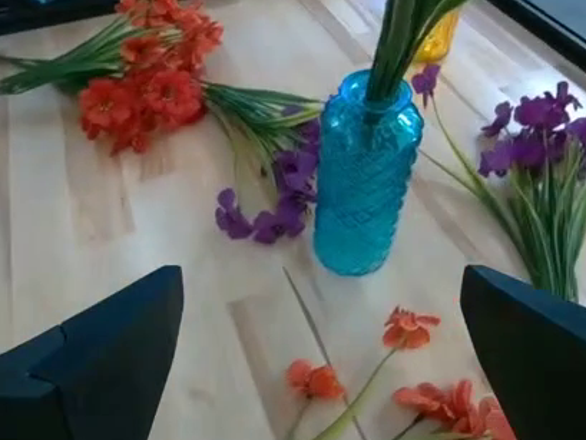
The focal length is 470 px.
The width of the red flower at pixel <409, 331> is 2.6 centimeters.
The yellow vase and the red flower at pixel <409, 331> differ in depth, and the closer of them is the red flower.
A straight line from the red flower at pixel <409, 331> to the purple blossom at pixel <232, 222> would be 14.2 centimeters long.
